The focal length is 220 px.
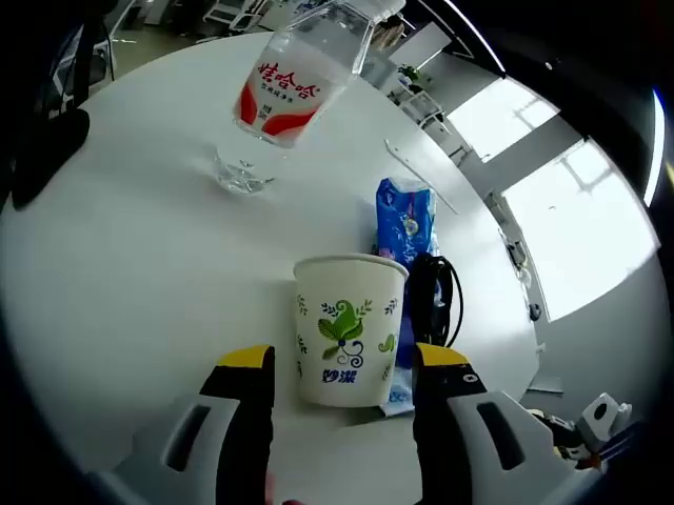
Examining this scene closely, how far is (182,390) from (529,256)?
9.209 feet

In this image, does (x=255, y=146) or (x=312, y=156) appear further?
(x=312, y=156)

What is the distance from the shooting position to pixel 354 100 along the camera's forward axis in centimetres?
46.0

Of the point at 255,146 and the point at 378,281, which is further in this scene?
the point at 255,146

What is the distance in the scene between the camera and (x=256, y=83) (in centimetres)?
8.5

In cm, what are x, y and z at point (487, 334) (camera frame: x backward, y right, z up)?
(-36.4, 29.4, -17.1)

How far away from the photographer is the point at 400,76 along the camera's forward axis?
2.576m

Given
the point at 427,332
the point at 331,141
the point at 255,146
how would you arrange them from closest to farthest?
1. the point at 255,146
2. the point at 427,332
3. the point at 331,141

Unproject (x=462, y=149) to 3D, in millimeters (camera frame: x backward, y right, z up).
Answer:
(-2608, 1695, 1435)

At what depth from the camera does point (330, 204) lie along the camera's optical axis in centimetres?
22.1

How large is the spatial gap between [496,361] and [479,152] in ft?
11.824

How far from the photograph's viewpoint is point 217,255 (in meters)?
0.128

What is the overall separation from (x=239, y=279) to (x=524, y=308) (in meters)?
1.462

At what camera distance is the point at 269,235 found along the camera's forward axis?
6.31 inches

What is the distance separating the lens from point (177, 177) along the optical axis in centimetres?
12.5

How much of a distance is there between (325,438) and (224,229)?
6.36 inches

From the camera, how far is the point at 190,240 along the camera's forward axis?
0.388 feet

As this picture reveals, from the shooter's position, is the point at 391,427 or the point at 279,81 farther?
the point at 391,427

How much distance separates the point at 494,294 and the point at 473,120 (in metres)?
4.043

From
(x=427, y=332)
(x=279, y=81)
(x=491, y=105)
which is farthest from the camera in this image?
(x=491, y=105)

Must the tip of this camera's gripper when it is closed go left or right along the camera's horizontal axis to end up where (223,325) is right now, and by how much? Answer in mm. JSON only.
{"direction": "left", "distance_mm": 68}

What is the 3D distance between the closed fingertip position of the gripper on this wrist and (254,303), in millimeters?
57

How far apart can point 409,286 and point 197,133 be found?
23.7 centimetres

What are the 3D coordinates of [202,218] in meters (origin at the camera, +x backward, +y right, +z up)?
(-0.130, -0.097, 0.022)

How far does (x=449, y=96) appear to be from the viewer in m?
3.593

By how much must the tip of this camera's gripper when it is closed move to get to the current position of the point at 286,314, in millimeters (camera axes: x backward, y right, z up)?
(-18, -36, 8)

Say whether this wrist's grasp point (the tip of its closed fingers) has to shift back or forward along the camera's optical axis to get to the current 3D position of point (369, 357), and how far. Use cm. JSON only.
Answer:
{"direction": "back", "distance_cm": 2.1}
